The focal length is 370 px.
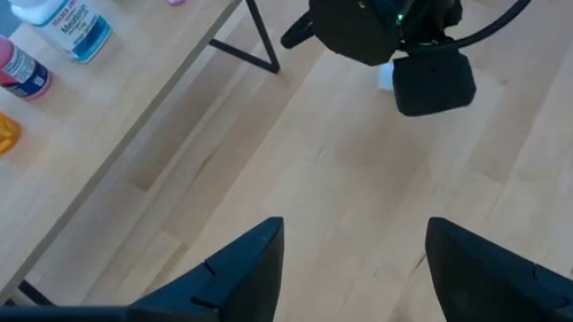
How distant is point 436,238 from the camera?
9.5 cm

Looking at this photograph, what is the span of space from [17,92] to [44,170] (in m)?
0.08

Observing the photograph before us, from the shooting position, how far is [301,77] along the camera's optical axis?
51.0 centimetres

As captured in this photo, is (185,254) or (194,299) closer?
(194,299)

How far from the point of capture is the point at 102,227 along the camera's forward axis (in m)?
0.48

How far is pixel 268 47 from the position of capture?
0.47 meters

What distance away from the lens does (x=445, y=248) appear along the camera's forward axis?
89mm

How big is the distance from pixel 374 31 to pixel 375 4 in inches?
0.76

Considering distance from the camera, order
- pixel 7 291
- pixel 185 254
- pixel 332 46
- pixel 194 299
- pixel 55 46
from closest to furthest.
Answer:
pixel 194 299, pixel 332 46, pixel 7 291, pixel 55 46, pixel 185 254

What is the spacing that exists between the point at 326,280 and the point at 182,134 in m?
0.27

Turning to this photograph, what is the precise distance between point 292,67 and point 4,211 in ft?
1.17

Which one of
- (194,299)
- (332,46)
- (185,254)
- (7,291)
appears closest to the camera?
(194,299)

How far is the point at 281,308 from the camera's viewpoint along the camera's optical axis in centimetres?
40.3

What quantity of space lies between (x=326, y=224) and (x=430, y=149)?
0.15 metres

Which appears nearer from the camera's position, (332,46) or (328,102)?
(332,46)

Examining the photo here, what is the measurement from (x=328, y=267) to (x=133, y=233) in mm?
243

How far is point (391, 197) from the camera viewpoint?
0.42 m

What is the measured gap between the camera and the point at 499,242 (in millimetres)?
382

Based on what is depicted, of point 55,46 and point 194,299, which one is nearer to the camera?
point 194,299

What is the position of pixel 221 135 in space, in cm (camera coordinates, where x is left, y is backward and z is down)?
(8.4, -49.9, -3.3)

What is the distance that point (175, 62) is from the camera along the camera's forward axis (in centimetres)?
36.6

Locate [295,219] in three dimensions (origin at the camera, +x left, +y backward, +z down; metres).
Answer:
(-0.011, -0.437, 0.069)

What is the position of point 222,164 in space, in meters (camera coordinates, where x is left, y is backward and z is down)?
(0.080, -0.482, 0.005)
